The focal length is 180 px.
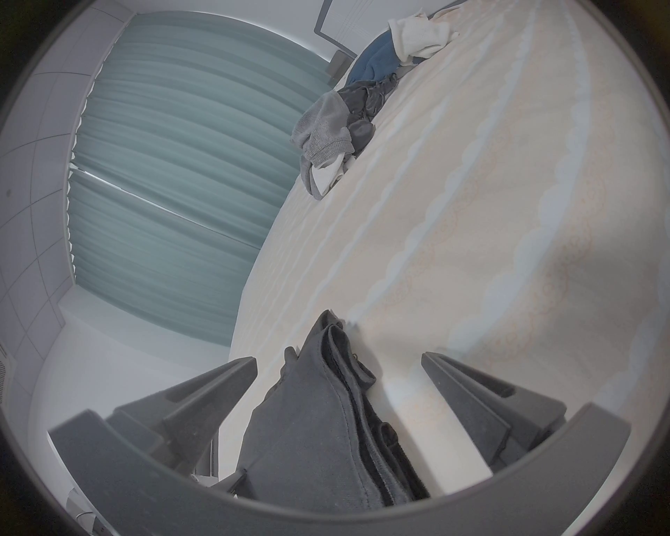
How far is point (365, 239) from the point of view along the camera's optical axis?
19.2 cm

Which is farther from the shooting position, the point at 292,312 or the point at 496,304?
the point at 292,312

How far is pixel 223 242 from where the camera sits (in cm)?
149.5

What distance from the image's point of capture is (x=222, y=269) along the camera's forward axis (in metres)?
1.630

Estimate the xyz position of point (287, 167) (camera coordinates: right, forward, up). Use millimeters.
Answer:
(-386, 1330, 817)

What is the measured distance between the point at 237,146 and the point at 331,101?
126.8 cm

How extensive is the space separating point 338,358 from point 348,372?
14 millimetres

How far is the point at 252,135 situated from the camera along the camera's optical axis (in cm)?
112.0

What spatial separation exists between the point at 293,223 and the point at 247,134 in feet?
3.806

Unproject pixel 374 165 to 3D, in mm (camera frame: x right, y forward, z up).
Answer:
(57, 231, 144)

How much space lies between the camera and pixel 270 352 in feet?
1.041

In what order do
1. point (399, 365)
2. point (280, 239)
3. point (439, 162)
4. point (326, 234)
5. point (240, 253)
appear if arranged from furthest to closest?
point (240, 253)
point (280, 239)
point (326, 234)
point (439, 162)
point (399, 365)

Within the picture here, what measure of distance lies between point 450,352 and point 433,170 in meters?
0.146

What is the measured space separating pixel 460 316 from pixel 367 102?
0.450 meters

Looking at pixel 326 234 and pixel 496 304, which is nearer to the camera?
pixel 496 304

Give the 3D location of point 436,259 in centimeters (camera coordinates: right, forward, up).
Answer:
(6.9, 11.3, 0.6)

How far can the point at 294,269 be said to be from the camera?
36.5 cm

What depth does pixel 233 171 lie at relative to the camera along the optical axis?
122.6cm

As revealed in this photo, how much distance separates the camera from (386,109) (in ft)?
0.918

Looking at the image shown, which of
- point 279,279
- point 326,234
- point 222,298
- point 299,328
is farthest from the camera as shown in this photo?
point 222,298

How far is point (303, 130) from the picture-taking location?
328 mm

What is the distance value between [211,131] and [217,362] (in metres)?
2.519

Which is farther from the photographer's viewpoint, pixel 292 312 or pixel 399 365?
pixel 292 312
